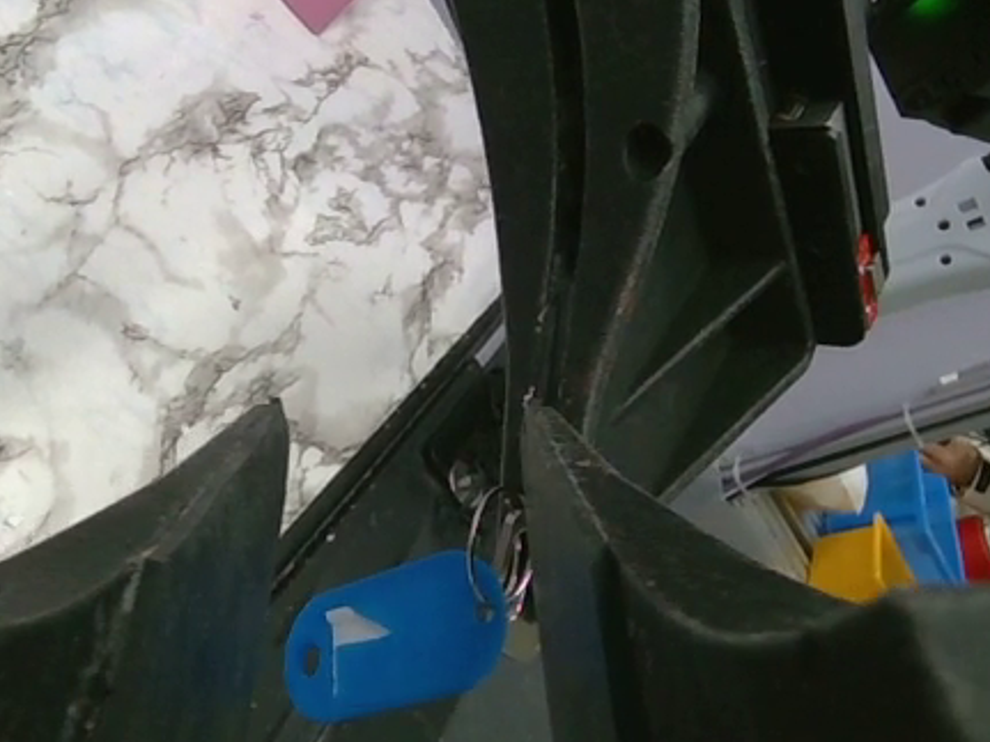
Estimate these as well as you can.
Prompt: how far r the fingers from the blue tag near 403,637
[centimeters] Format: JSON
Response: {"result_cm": 3.3}

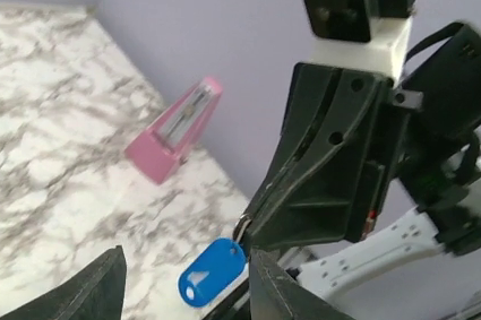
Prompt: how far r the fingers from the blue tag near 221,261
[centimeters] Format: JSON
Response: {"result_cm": 7.6}

